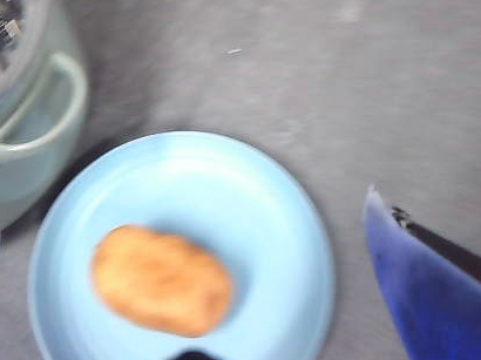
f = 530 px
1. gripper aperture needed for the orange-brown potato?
2 inches.
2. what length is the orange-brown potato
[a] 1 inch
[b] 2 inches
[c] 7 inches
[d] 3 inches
[d]
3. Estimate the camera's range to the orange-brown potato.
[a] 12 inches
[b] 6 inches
[a]
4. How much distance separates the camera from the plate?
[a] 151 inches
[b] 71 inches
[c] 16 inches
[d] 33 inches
[c]
